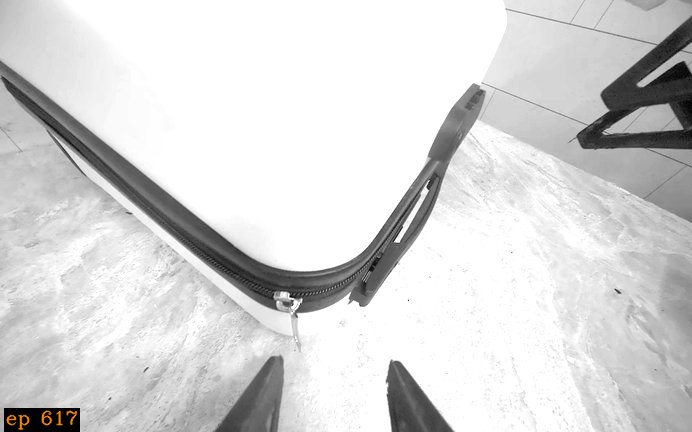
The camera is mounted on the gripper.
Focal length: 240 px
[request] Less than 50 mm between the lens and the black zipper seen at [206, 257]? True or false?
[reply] False.
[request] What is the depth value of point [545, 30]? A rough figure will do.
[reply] 485 mm.
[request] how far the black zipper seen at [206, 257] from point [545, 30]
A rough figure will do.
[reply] 717 mm.
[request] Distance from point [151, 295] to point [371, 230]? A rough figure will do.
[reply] 228 mm.
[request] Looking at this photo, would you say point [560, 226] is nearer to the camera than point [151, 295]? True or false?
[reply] False.
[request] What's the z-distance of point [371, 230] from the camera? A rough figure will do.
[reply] 117 mm.
